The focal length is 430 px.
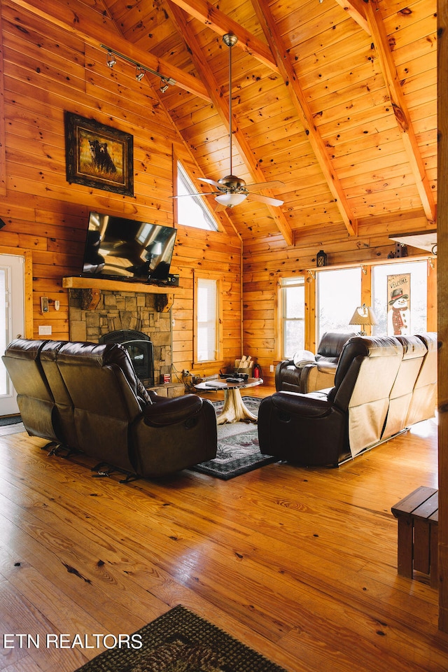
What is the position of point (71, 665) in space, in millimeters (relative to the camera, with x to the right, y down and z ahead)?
(-530, 1147, 1500)

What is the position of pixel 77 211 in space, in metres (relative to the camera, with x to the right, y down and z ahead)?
(-2.05, -1.74, 6.03)

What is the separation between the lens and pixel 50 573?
2.05 meters

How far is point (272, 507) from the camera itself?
278cm

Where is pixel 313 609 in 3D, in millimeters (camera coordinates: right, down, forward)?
(372, 1131, 1781)

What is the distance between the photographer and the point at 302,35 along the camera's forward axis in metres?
5.32

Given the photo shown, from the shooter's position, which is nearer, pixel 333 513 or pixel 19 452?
pixel 333 513

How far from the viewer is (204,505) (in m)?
2.82

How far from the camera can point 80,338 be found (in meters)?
5.91

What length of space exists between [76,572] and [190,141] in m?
7.12

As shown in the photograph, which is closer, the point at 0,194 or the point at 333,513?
the point at 333,513

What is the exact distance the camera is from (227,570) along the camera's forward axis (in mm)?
2070

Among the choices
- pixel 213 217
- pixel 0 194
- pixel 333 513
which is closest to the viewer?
pixel 333 513

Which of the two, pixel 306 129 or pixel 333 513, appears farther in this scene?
pixel 306 129

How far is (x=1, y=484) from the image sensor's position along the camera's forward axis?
10.5 ft

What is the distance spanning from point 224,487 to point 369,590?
4.57ft

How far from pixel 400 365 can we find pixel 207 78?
4.95m

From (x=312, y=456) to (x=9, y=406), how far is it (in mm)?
3954

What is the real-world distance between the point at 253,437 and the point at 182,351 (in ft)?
11.2

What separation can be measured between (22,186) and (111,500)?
4.35m

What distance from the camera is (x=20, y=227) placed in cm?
545

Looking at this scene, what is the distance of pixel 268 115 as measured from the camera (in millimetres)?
6406

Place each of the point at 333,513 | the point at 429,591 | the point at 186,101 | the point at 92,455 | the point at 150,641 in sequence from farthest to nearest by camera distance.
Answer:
the point at 186,101, the point at 92,455, the point at 333,513, the point at 429,591, the point at 150,641
